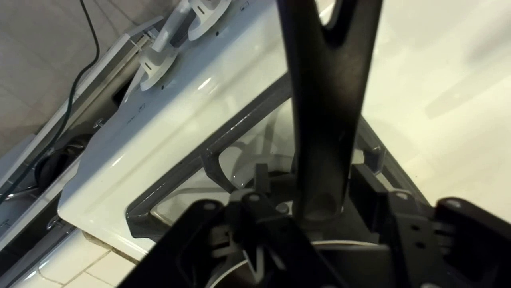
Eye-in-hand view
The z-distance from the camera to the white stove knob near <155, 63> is 28.3cm.
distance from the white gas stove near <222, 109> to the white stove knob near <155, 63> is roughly 8.8cm
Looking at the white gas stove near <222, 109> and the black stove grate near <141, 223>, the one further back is the black stove grate.
